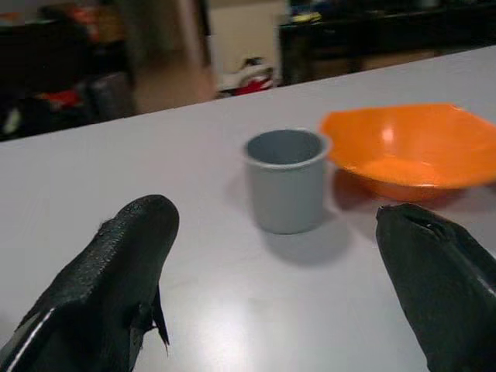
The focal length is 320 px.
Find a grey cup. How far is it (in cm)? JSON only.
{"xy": [284, 158], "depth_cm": 33.1}
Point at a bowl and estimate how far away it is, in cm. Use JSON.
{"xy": [412, 153], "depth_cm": 39.0}
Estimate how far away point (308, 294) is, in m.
0.24
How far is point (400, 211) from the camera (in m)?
0.09
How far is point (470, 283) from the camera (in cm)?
6.4
